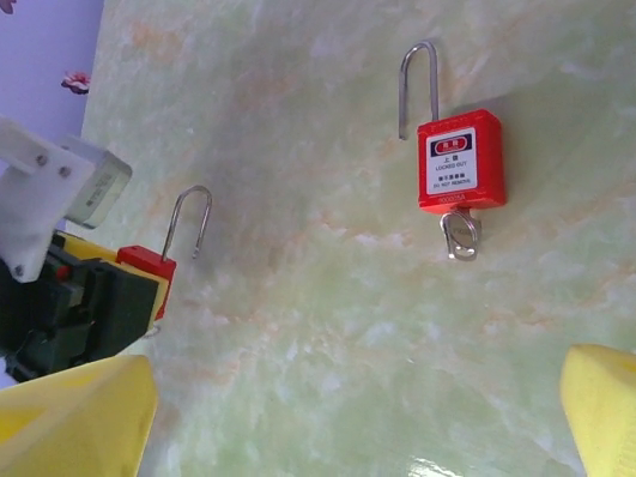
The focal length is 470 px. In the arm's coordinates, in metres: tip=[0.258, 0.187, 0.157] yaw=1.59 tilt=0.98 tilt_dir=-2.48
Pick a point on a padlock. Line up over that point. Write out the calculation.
Padlock: pixel (460, 168)
Spot straight below the gripper: (584, 344)
Error right in the picture: about -0.036 m
Error up in the picture: about 0.082 m
Picture right, in the arm's axes = (cos(yaw), sin(yaw)) = (cos(1.59), sin(1.59)) = (-0.019, 1.000)
Picture up, in the arm's axes = (-sin(yaw), cos(yaw)) = (-1.000, -0.019)
Move = error right * picture right + error up * picture up = -0.036 * (-0.019, 1.000) + 0.082 * (-1.000, -0.019) = (-0.081, -0.038) m
New position = tip + move = (0.258, 0.187) + (-0.081, -0.038) = (0.177, 0.149) m
Length of the move = sqrt((-0.081)^2 + (-0.038)^2) = 0.089 m
Lined up before moving (within 0.02 m)? 0.089 >= 0.02, so no
